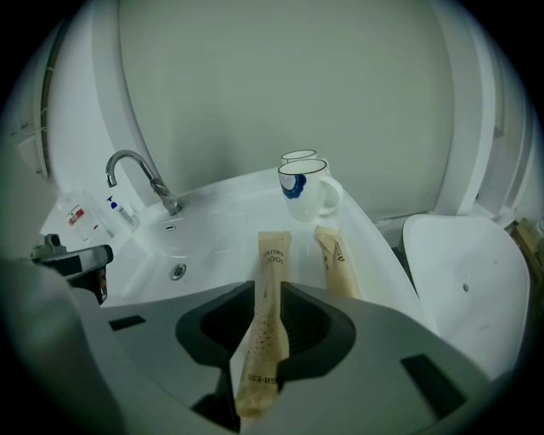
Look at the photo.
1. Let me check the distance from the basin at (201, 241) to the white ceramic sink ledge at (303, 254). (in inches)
13.0
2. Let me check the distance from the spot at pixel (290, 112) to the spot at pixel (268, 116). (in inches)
3.0
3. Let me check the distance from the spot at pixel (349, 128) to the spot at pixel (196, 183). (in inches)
26.8
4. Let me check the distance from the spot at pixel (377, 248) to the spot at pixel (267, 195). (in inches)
10.7
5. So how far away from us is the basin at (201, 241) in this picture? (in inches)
14.8
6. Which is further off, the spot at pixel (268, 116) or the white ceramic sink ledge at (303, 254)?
spot at pixel (268, 116)
